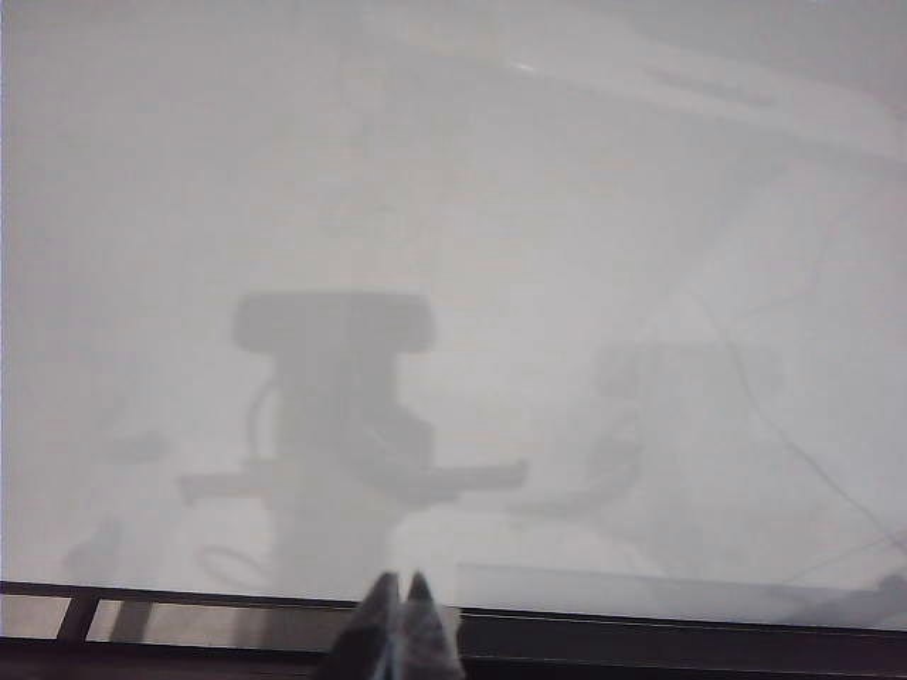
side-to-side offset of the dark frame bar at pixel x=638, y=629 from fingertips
I'd say 0.114 meters to the right.
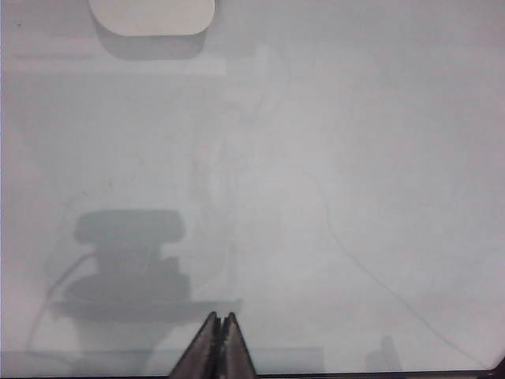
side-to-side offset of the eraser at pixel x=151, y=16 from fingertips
I'd say 0.047 meters to the left.
